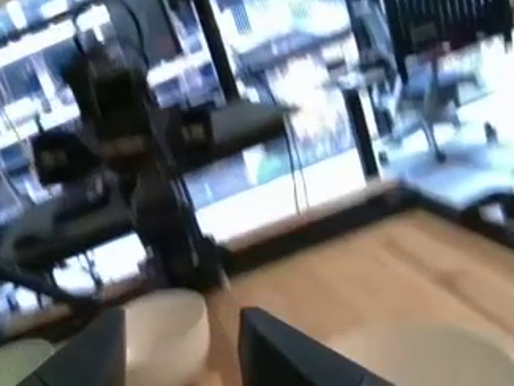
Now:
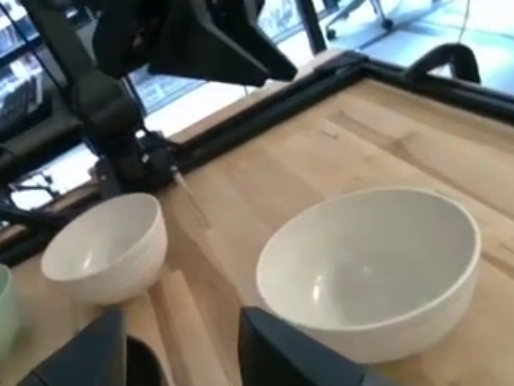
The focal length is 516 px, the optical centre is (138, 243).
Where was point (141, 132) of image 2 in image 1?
[193, 232]
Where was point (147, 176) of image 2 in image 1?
[194, 272]
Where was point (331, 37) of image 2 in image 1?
[383, 160]
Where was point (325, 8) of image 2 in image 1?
[378, 132]
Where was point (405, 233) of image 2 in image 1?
[450, 368]
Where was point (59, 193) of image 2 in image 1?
[102, 279]
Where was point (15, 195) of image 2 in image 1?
[62, 275]
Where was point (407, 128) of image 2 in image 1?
[456, 264]
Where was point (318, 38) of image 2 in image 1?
[370, 162]
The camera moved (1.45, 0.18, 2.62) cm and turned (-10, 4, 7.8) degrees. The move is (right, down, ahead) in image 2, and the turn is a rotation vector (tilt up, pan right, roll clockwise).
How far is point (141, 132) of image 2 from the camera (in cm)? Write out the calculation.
Same point in image 1: (193, 232)
Lens distortion: small
With the camera's turn undone = (193, 232) rotated by (10, -4, -7.8) degrees = (149, 136)
Disparity in x = 149 − 141 = 8 px, too small to triangulate
Estimated depth ≈ 79.0 cm
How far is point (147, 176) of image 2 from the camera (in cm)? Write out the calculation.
Same point in image 1: (194, 272)
Lens distortion: small
With the camera's turn undone = (194, 272) rotated by (10, -4, -7.8) degrees = (155, 176)
Disparity in x = 155 − 147 = 8 px, too small to triangulate
Estimated depth ≈ 77.7 cm
